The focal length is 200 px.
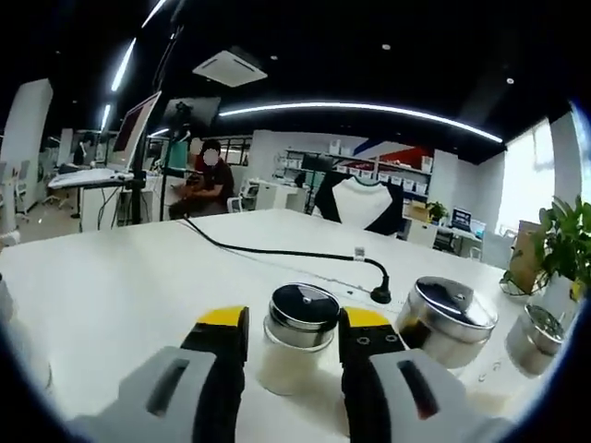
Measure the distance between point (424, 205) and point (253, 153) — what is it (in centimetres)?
501.1

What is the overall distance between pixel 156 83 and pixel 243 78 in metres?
2.888

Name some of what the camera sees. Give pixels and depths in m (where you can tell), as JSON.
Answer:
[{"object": "plug", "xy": [379, 295], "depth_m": 0.273}, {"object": "black cable", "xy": [278, 251]}, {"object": "wider jar", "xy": [448, 325]}]

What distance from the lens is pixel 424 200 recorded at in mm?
3885

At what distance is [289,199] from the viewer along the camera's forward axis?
3.727 m

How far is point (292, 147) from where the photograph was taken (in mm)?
5544

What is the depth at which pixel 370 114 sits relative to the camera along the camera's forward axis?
384.3cm

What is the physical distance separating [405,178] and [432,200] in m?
0.879

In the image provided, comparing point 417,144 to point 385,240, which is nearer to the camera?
point 385,240

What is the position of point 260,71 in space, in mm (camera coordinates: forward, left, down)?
(2341, 498, -2321)

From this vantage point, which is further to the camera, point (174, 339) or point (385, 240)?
point (385, 240)

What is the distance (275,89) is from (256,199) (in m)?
2.303

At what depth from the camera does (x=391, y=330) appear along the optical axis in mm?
74

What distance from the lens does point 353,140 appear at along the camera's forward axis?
15.997ft

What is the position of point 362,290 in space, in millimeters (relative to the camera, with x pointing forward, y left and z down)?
(312, -122, 122)

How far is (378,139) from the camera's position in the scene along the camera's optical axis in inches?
179.28

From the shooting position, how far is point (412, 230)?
86.42 inches

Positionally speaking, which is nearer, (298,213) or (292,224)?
(292,224)
